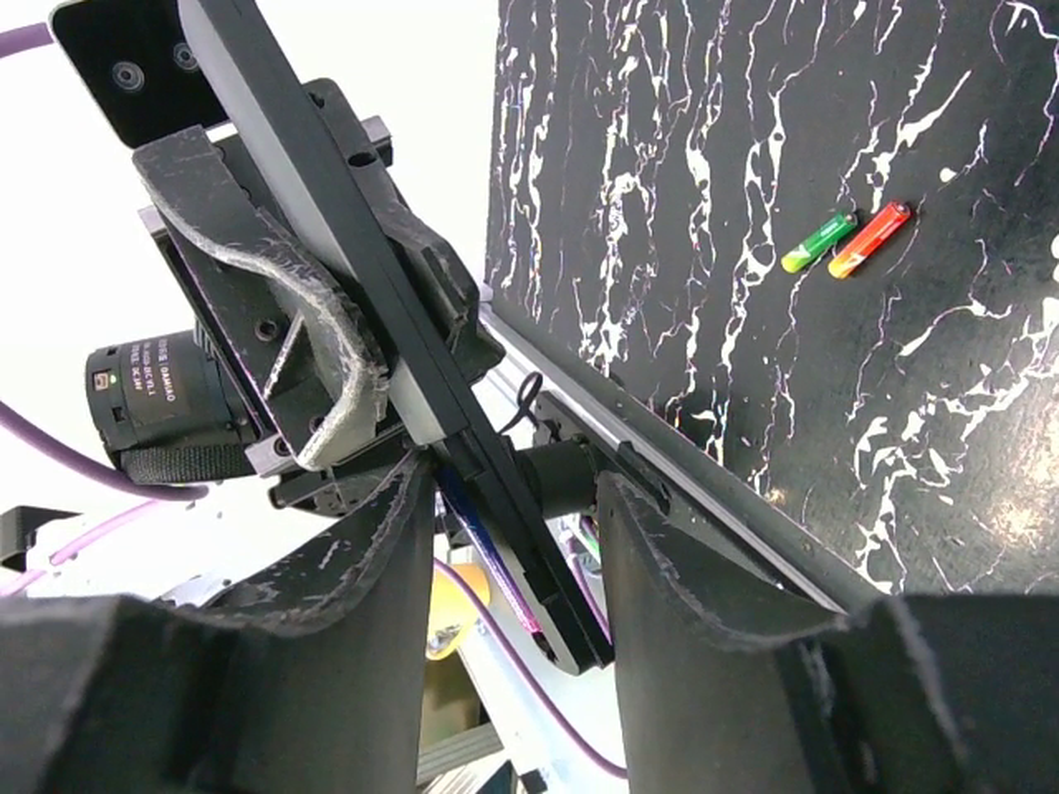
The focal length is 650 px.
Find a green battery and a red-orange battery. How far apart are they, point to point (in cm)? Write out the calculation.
Green battery: pixel (844, 222), depth ≈ 30.7 cm
Red-orange battery: pixel (896, 214), depth ≈ 28.4 cm
Gap across the image ≈ 1.2 cm
Depth gap = 30.7 − 28.4 = 2.3 cm
Distance = √(gap across the image² + depth gap²) = √(1.2² + 2.3²) = 2.6 cm
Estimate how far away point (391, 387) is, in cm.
13.2
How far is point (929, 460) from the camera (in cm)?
29.6
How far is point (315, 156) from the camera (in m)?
0.115
